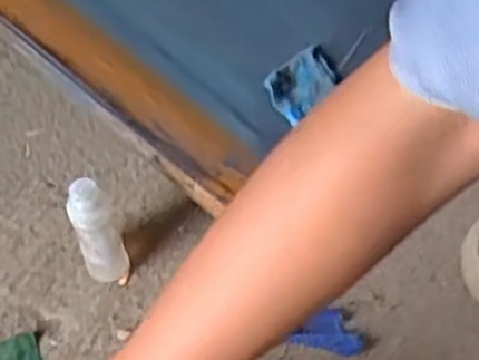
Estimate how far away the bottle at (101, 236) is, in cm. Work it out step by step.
Edge pixels: (78, 177), (114, 282)
True size ≈ 7.9 cm
Size in pixels = √((114 − 78)² + (282 − 177)²) = 111 px
Focal length ≈ 860 px
Depth = focal length × true size ÷ size in pixels = 860 × 7.9 ÷ 111 = 61.2 cm
